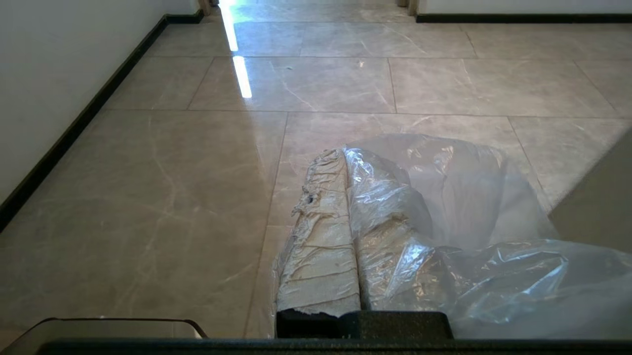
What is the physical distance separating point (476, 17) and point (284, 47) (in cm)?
102.2

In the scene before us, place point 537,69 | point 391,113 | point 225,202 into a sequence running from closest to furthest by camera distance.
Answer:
point 225,202
point 391,113
point 537,69

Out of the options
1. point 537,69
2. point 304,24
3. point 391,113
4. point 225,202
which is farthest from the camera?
point 304,24

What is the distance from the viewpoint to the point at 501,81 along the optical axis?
1322mm

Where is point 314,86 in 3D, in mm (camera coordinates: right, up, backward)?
(-4, 385, -1329)

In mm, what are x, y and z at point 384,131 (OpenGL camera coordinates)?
(243, 167, -1129)

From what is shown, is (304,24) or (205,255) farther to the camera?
(304,24)

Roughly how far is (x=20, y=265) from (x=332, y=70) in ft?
4.073

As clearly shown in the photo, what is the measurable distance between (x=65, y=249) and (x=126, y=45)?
99.6 centimetres

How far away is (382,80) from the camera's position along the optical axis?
1346 millimetres

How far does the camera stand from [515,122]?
115.3 cm

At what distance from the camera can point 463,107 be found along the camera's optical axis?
1211 mm

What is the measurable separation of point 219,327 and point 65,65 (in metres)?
1.074

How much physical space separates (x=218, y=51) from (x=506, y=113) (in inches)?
51.21

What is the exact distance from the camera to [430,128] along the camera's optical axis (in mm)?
1134

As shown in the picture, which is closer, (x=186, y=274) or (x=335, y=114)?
(x=186, y=274)

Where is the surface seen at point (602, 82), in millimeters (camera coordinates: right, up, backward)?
(1187, 401, -1300)

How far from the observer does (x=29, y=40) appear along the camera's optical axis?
0.997 meters

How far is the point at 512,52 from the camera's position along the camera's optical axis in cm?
146.7

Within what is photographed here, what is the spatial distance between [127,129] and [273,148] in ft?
1.869

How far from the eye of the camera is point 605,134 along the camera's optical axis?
1.101m

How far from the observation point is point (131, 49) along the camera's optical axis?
4.812ft

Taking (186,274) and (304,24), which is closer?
(186,274)
